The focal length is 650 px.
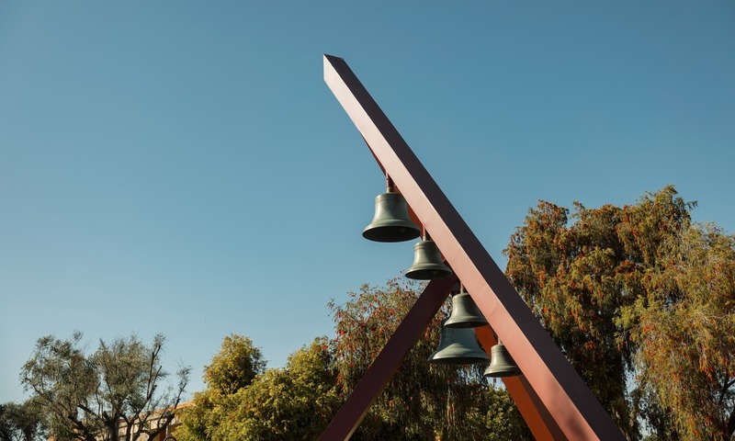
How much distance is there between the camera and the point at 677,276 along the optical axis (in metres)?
16.7

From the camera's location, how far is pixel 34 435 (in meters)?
39.8

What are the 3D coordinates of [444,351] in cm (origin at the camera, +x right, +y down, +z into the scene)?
(69, 118, 583)

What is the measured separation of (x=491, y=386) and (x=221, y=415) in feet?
30.2

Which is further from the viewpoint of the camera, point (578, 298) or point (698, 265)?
point (578, 298)

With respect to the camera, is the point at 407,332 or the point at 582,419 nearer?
the point at 582,419

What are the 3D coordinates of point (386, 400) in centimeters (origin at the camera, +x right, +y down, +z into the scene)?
(57, 543, 1955)

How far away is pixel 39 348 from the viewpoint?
3111 centimetres

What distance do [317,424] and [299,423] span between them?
570mm

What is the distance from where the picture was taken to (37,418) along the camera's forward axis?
36250 millimetres

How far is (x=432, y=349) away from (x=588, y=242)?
251 inches

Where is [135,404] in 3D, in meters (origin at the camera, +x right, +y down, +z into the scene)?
(-11.22, 8.91, 31.25)

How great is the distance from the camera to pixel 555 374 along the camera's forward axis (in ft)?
12.1

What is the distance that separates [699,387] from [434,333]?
790 cm

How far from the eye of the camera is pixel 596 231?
70.2ft

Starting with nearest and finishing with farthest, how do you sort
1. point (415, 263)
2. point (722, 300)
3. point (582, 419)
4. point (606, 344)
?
point (582, 419) → point (415, 263) → point (722, 300) → point (606, 344)

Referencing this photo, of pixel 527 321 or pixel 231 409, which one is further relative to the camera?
pixel 231 409

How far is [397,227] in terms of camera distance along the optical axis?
5223 millimetres

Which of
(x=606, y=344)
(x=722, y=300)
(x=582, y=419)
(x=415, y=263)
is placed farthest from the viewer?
(x=606, y=344)

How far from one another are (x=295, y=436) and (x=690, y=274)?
12.3 metres

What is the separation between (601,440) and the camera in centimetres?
339

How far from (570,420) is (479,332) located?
320 cm

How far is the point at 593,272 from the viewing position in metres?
20.2
